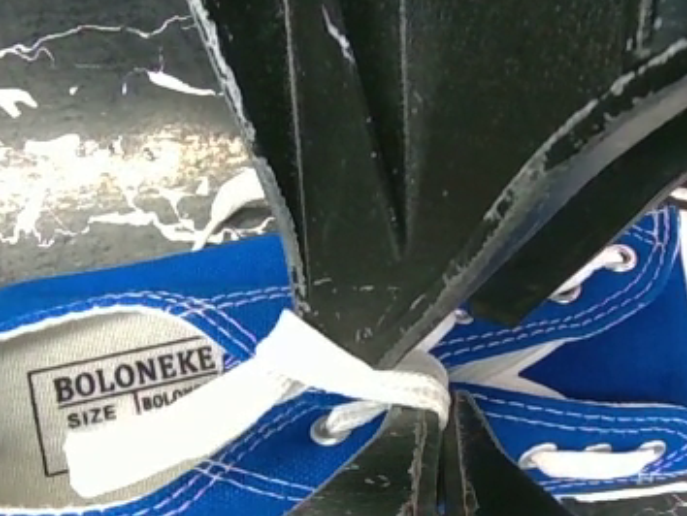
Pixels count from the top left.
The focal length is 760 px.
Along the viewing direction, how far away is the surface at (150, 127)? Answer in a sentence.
It's 0.233 m away.

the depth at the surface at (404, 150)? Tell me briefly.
Estimated at 0.105 m.

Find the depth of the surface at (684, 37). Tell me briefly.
About 0.068 m from the camera.

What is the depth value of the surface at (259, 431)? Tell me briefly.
Close to 0.162 m.

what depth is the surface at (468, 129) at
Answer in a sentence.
The surface at (468, 129) sits about 0.097 m away.

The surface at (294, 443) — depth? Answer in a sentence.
I'd say 0.160 m.

